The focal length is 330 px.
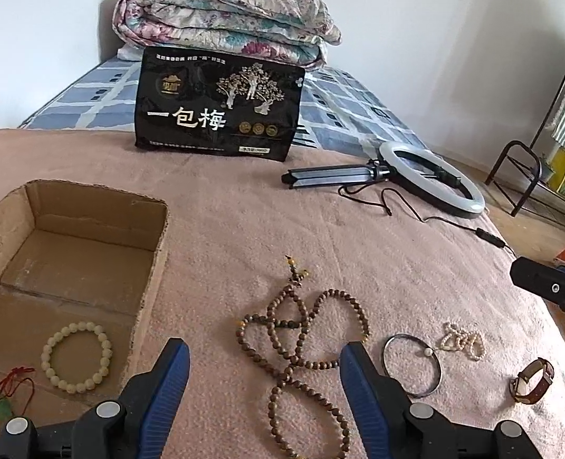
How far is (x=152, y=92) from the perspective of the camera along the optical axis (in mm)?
394

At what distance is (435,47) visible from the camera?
4.695 feet

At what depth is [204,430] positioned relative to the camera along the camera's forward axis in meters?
0.190

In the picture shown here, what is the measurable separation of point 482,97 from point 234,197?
6.466 ft

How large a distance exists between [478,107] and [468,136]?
21.4 centimetres

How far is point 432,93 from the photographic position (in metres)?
1.616

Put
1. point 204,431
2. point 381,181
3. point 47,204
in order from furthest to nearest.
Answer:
point 381,181
point 47,204
point 204,431

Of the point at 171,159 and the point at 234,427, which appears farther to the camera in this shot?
the point at 171,159

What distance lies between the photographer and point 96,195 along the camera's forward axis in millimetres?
262

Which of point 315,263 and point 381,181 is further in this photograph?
point 381,181

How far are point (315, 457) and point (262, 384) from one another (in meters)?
0.070

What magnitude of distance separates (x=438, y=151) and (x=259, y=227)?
189.9 cm

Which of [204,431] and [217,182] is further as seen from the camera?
[217,182]

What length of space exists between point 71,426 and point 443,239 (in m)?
0.509

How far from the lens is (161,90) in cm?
39.8

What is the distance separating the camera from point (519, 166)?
5.108ft

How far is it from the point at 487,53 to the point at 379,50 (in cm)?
72.7

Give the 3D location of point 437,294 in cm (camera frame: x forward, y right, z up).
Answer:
(36.1, 19.0, -7.4)

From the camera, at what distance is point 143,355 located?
0.724ft

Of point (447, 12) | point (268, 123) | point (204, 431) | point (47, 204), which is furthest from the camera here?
point (447, 12)

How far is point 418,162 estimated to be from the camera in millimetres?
716

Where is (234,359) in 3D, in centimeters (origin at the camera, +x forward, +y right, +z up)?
(23.9, -3.7, -10.2)

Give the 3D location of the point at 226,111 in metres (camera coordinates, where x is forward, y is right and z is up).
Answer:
(0.442, -0.078, 0.171)
